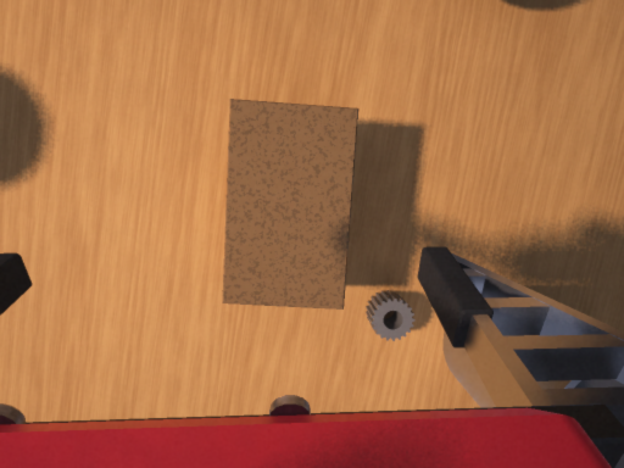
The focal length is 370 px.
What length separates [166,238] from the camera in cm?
24.7

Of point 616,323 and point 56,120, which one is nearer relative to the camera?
point 56,120

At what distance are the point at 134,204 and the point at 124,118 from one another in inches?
2.13

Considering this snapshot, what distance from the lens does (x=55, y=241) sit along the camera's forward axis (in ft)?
0.802

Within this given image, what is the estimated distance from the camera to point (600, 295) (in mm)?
262

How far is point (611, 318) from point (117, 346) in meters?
0.344

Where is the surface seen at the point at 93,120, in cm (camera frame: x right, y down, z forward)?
(-13.9, -7.2, 23.7)

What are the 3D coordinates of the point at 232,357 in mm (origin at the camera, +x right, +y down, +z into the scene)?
(-55, 85, 258)

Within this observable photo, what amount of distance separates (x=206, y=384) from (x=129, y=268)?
0.095 metres

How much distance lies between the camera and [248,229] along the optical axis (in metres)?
0.194

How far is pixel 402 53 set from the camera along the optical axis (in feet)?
0.784

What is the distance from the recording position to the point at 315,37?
236 millimetres

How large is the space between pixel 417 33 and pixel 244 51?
0.110 m

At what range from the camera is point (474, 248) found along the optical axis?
10.05 inches

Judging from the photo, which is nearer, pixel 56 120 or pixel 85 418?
pixel 56 120

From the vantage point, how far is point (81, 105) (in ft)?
0.773
